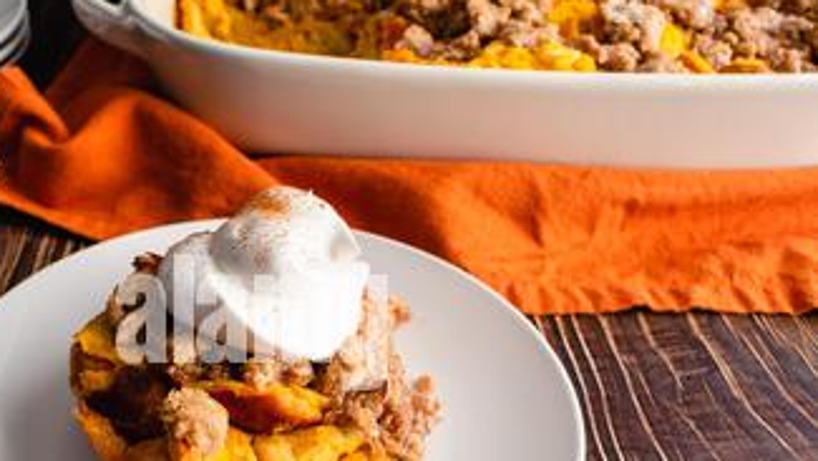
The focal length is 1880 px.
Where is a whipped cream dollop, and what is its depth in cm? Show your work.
Pixel: (270, 278)
Opposite edges: (162, 285), (368, 270)
Span in the image = √((368 - 162)² + (285 - 270)²) = 207 px
Actual span ≈ 6.0 cm
Depth = focal length · actual span / span in the image = 1880 · 6.0 / 207 = 54.5 cm
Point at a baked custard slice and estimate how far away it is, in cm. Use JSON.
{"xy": [247, 381], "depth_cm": 53.2}
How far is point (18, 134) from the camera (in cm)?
73.9
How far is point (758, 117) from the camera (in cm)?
66.4
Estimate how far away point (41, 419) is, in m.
0.576
